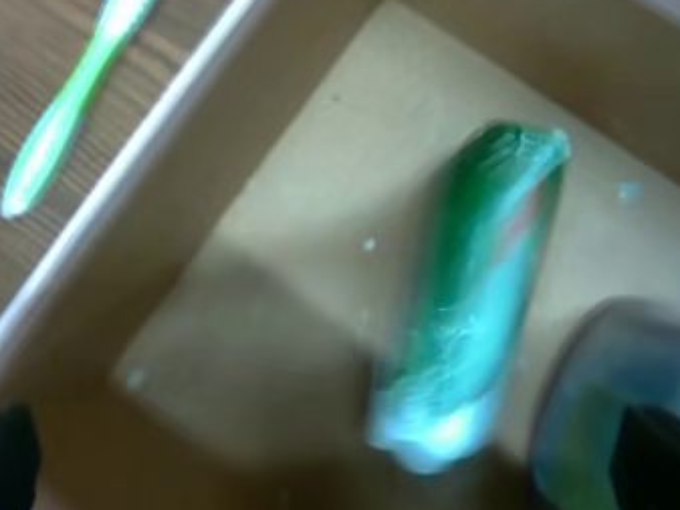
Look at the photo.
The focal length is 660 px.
To grasp the green toothbrush at (41, 164), the jaws have to slide left.
The along-axis distance from the fingertips to the green toothbrush at (41, 164) works out to 16.7 centimeters.
